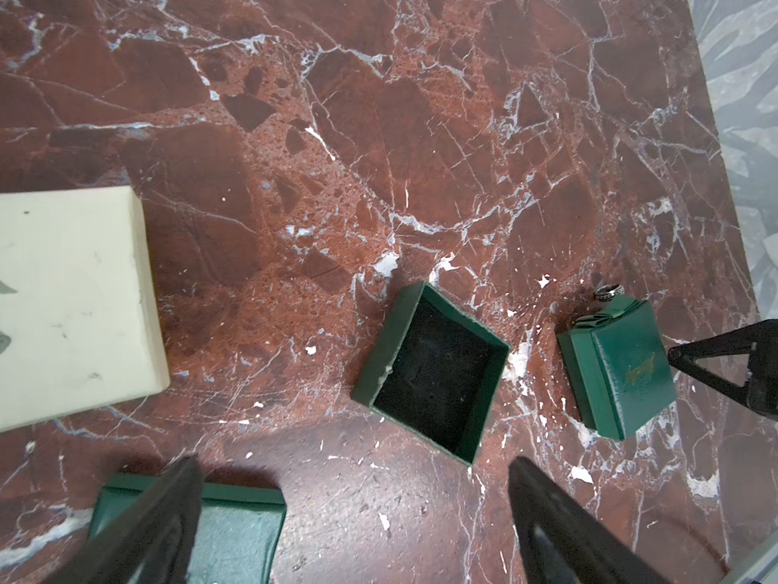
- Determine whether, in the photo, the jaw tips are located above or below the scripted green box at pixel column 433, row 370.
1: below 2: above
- 1
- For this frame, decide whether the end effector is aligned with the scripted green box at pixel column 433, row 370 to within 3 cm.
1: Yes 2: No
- 2
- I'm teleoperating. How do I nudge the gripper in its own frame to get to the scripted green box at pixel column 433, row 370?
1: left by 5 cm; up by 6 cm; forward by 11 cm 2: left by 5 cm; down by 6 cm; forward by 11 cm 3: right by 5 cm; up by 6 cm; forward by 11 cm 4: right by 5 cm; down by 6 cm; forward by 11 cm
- 4
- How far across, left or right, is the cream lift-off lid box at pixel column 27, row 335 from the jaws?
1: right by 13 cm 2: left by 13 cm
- 2
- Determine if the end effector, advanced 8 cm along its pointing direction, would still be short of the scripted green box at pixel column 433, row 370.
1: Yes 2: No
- 1
